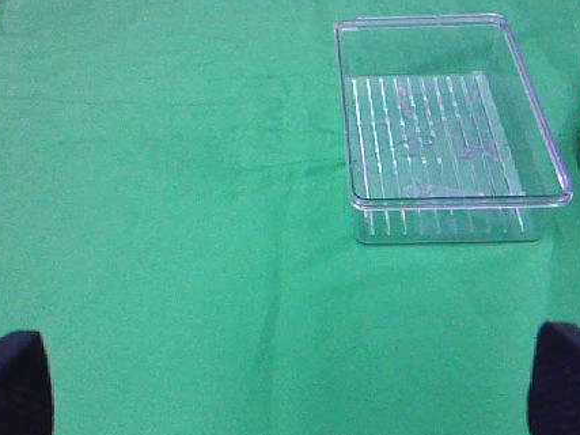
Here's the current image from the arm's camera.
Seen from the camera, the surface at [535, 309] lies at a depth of 41.0 centimeters.
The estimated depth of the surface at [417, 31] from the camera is 52.5 centimeters.
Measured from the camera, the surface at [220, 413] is 37.3 centimeters away.
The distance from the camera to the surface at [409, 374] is 38.5 centimeters.
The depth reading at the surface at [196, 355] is 39.5 centimeters.
